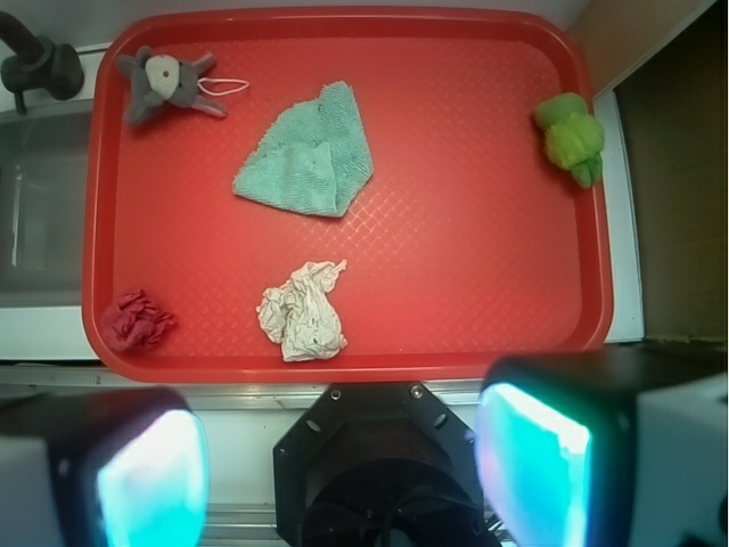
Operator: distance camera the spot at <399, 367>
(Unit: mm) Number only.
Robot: 269
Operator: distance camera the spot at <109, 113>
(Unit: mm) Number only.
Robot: 292
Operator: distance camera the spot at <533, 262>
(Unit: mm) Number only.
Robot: 297
